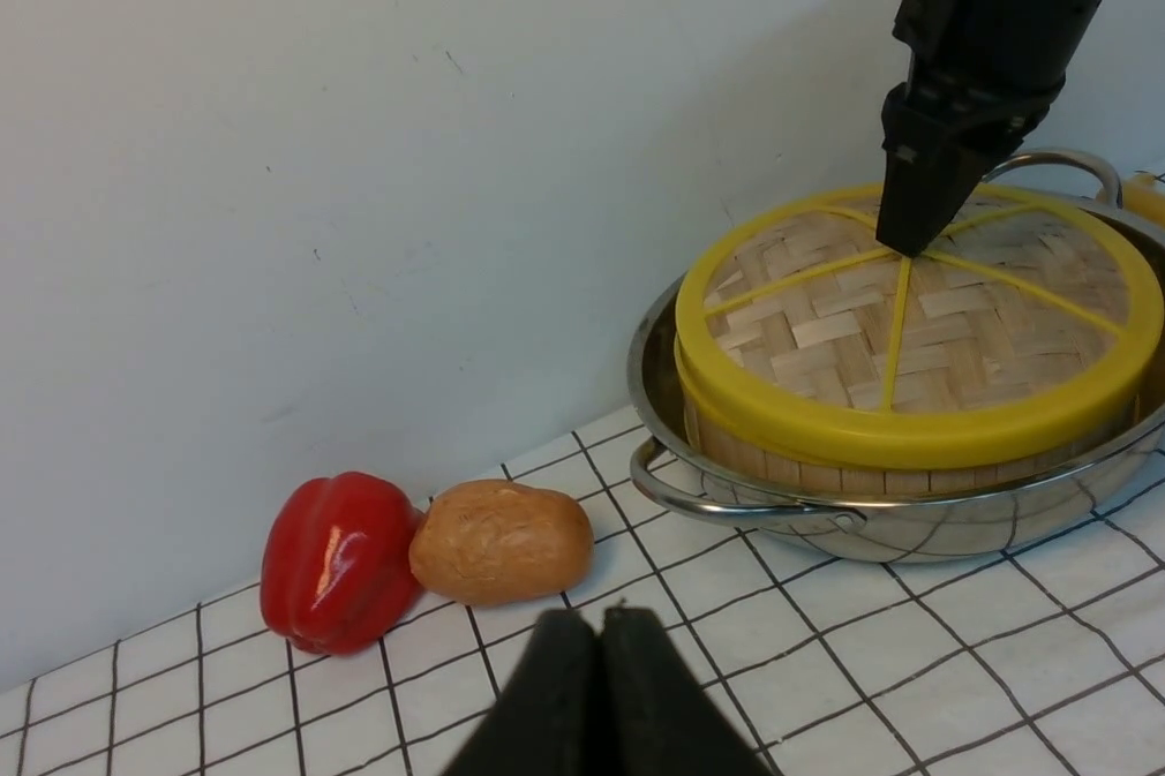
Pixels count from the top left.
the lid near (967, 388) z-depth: 18 inches
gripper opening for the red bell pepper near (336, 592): 3 inches
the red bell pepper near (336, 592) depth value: 20 inches
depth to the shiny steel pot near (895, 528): 18 inches
